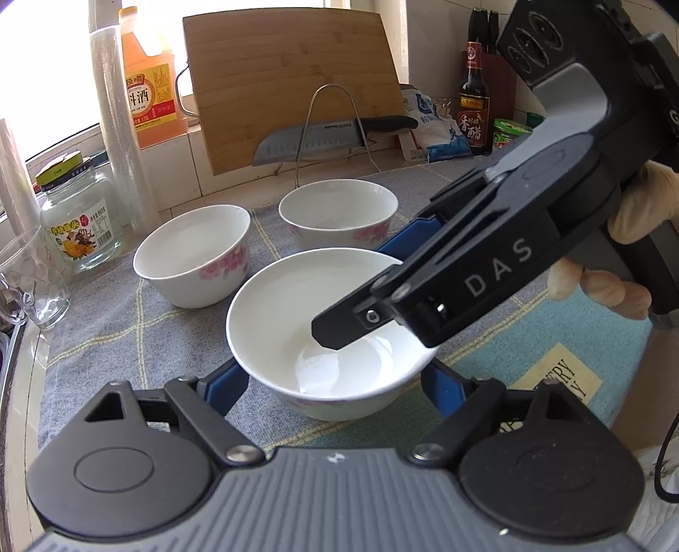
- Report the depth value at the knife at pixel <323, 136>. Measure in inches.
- 17.0 inches.
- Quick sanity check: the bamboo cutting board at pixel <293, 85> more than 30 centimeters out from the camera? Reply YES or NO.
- YES.
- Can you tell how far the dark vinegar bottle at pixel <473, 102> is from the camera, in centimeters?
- 50.8 centimeters.
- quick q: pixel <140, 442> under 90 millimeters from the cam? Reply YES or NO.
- YES.
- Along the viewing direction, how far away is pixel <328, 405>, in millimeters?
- 111 millimeters.
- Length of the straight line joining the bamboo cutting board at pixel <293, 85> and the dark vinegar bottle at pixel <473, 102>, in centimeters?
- 36.0 centimeters.
